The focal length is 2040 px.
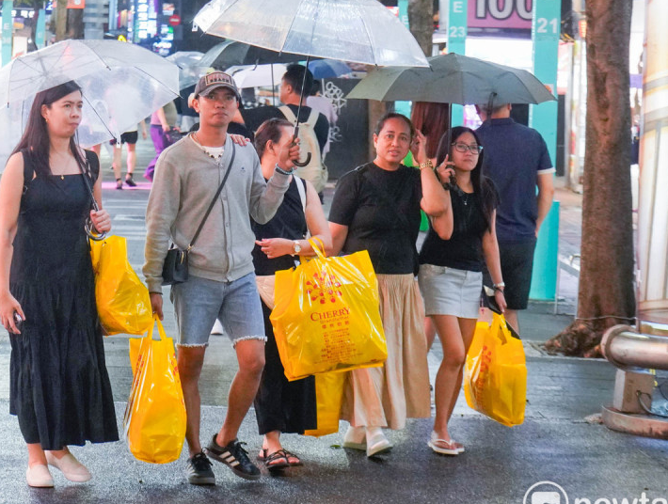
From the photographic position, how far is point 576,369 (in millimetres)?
15014

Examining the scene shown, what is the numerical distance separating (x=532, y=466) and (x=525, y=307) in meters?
3.28

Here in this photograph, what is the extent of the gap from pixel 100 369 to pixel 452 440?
236 cm

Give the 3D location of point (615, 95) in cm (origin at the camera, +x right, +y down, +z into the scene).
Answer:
(207, -115, 1497)

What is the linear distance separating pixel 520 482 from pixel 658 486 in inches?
26.5

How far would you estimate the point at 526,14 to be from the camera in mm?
29810

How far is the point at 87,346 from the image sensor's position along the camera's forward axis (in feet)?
30.4

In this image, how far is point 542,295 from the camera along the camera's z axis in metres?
20.2

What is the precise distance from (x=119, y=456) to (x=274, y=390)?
86 centimetres

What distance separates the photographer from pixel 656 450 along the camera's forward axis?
36.6 feet

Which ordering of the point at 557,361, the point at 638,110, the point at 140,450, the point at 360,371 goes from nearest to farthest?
the point at 140,450 < the point at 360,371 < the point at 557,361 < the point at 638,110

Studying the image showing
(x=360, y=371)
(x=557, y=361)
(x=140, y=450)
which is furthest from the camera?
(x=557, y=361)

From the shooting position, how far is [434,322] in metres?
10.9

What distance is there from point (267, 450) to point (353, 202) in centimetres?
141

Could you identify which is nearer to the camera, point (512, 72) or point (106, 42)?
point (106, 42)

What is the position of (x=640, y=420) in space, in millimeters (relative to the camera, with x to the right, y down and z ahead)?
(1757, 969, 11683)

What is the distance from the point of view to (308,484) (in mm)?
9690

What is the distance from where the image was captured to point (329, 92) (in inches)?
1691

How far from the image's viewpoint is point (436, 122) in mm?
10892

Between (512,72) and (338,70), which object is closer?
(512,72)

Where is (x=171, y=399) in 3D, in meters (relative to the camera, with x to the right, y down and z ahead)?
(-0.71, 0.64, 8.91)

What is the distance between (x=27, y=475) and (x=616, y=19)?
285 inches

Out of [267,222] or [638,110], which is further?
[638,110]
